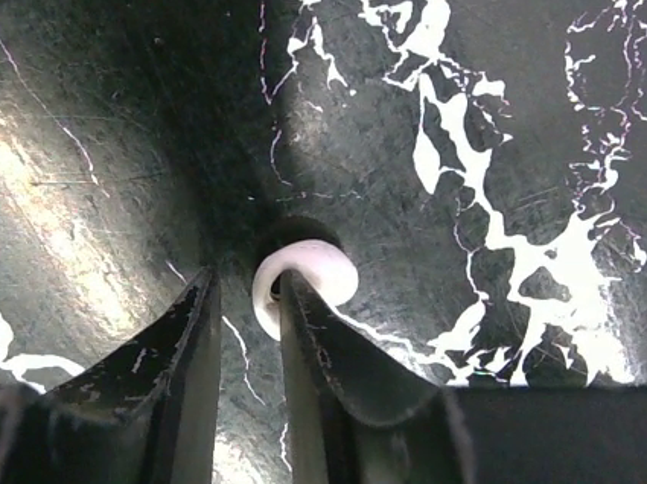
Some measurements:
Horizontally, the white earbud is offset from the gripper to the right.
